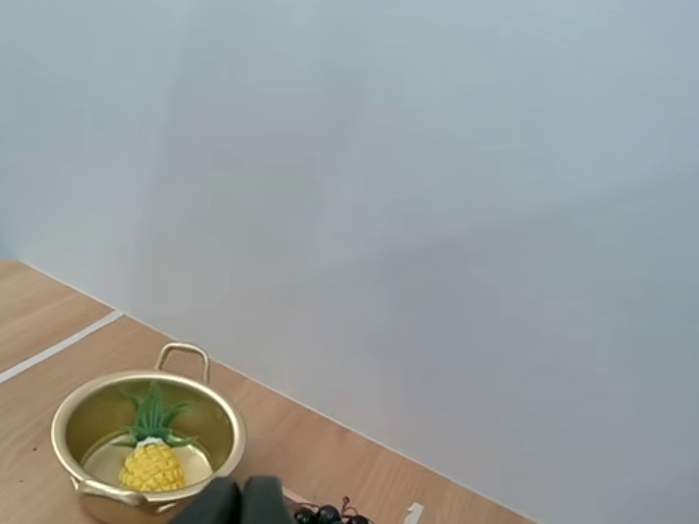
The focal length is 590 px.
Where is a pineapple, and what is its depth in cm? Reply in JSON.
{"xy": [151, 469], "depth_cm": 49.1}
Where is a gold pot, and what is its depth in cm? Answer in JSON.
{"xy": [98, 412], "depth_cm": 55.7}
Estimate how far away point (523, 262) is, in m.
0.511
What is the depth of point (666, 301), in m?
0.472
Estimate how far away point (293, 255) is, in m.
0.616
